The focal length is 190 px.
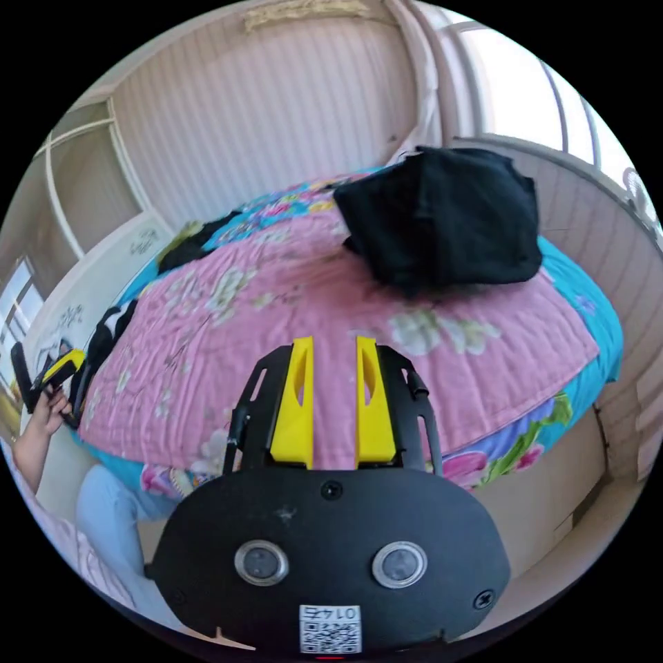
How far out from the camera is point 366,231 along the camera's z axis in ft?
1.01

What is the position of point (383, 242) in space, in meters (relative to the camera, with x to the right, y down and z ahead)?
(0.086, -0.162, 0.299)

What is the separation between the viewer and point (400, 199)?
271 millimetres

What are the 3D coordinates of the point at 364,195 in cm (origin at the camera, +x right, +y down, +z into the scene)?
(5.8, -25.9, 29.6)

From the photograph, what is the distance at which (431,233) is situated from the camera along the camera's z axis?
252 mm

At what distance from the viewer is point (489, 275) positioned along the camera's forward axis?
0.26m

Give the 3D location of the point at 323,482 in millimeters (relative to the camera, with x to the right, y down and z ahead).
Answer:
(-3, 40, 46)

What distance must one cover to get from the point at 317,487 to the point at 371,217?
0.37 m

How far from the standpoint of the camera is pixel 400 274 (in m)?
0.29

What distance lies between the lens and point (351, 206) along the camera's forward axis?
1.007 ft

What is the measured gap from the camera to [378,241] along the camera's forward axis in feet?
0.99

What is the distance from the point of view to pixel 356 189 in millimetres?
298

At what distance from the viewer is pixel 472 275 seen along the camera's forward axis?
257 millimetres
